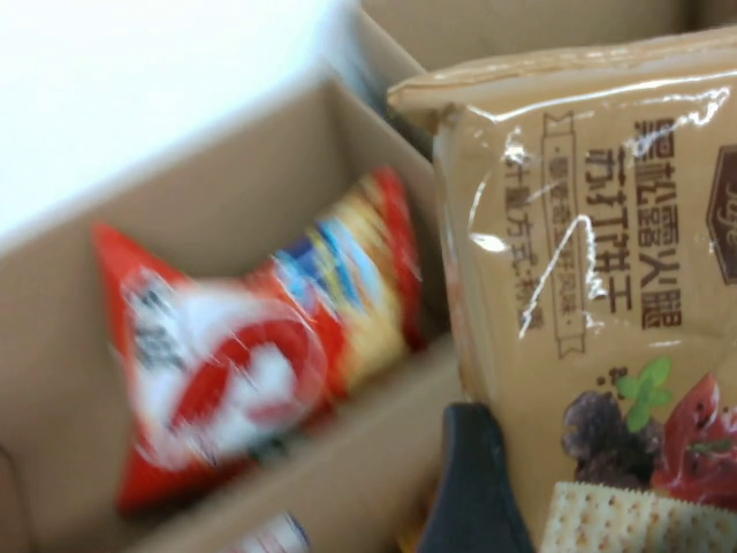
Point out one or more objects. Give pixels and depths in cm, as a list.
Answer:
- packet (587, 265): 11.3 cm
- red shrimp-chip bag (248, 358): 35.1 cm

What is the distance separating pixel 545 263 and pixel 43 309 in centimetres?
36.1

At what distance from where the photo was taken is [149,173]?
39.6cm

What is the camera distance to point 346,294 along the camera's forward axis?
0.362 meters

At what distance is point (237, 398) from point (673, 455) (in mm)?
268

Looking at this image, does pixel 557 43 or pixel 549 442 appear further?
pixel 557 43

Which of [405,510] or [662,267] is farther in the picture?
[405,510]

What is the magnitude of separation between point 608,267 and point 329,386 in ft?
0.877

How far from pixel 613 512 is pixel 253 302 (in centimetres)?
25.4

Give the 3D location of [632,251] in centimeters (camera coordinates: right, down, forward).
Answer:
(4.3, -0.5, 11.2)

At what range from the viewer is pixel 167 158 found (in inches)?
15.64

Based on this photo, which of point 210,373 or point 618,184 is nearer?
point 618,184

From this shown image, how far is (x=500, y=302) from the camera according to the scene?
115 mm

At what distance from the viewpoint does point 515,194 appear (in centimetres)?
11.1

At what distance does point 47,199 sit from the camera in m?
0.382

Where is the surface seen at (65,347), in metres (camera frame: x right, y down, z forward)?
(-0.182, 0.037, 0.426)

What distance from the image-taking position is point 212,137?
0.403 meters

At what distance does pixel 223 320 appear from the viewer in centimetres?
34.7
